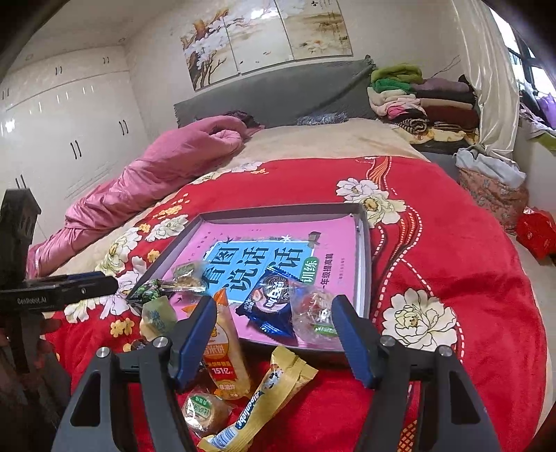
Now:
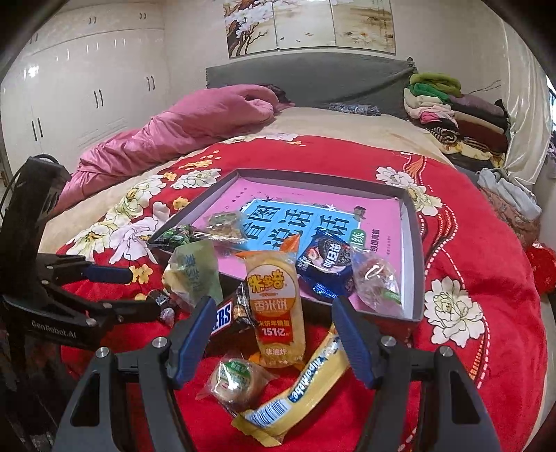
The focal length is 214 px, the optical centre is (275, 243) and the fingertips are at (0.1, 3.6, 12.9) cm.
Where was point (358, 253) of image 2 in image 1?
[299, 289]
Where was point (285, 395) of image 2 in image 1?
[234, 423]
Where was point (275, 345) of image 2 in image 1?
[225, 381]
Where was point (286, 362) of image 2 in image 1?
[236, 395]
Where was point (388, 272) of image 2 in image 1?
[321, 307]
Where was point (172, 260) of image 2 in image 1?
[144, 315]
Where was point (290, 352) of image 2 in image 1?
[237, 387]
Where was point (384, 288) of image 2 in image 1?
[315, 324]
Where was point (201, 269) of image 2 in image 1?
[165, 321]
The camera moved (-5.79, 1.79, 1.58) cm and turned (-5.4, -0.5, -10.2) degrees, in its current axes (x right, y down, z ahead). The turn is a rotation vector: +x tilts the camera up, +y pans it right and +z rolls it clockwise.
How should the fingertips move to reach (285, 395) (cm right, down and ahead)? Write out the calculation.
In image 1: (234, 423)
Lens distortion: too large to triangulate
Estimated depth ≈ 11.0 cm
Right of the camera ≈ 0.6 cm
Down from the camera ≈ 9.6 cm
Offset = (right, down, depth) − fingertips = (0.6, 9.6, 11.0) − (0.1, 3.6, 12.9) = (0.5, 6.0, -1.9) cm
Is that point where the fingertips would close? no
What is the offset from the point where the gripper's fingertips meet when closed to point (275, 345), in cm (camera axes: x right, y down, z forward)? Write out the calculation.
In image 1: (225, 381)
Lens distortion: too large to triangulate
Estimated depth ≈ 13.8 cm
Right of the camera ≈ 0.0 cm
Down from the camera ≈ 7.1 cm
Offset = (right, down, depth) − fingertips = (0.0, 7.1, 13.8) − (0.1, 3.6, 12.9) = (-0.1, 3.5, 0.9) cm
Is that point where the fingertips would close? no
